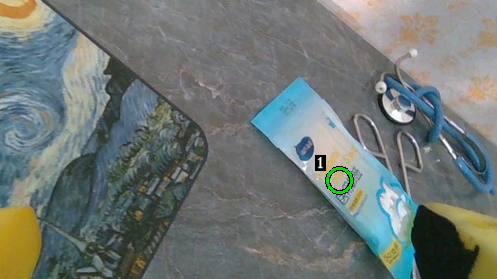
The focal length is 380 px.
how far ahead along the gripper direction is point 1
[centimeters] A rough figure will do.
roughly 18cm
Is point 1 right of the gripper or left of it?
right
